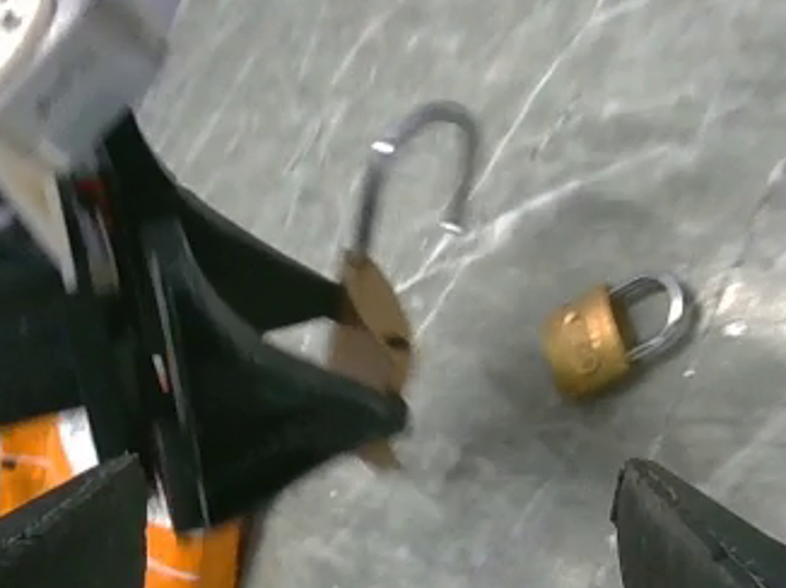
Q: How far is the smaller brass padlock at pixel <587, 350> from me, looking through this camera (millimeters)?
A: 350 mm
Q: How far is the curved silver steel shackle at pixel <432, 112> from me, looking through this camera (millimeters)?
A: 458 mm
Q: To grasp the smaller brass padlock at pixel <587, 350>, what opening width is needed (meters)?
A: 0.032 m
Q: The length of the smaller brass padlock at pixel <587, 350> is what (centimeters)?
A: 5.6 cm
